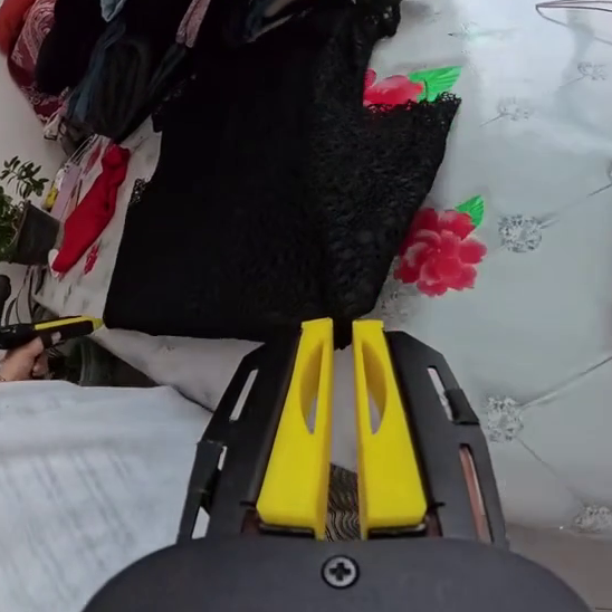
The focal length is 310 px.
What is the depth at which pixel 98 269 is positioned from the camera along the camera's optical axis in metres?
0.597

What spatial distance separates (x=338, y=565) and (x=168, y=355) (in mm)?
398

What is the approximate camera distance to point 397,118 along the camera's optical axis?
10.29 inches

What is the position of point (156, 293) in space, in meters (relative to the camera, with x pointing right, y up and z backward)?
(-0.196, 0.019, -0.390)

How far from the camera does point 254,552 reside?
0.044 m

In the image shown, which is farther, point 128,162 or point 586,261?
point 128,162

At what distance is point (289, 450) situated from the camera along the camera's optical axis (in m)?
0.070

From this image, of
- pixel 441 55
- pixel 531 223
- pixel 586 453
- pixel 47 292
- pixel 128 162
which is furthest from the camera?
pixel 47 292

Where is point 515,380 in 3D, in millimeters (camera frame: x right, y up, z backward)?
(141, -48, -179)

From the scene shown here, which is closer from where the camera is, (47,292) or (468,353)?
(468,353)

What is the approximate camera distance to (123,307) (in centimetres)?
43.3

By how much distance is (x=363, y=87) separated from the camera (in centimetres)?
31.2

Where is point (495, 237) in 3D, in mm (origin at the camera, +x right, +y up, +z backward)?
(142, 54, -209)

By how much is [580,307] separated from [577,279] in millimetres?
20

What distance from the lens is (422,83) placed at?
276 mm

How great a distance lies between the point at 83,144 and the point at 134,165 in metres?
0.741

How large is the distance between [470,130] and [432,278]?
0.149 meters

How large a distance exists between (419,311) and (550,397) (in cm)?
11.4

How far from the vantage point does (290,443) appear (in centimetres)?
7.2

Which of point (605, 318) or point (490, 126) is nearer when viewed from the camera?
point (605, 318)

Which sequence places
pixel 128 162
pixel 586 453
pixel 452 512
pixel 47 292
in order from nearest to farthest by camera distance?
pixel 452 512, pixel 586 453, pixel 128 162, pixel 47 292

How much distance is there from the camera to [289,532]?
55mm

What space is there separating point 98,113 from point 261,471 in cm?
92.9
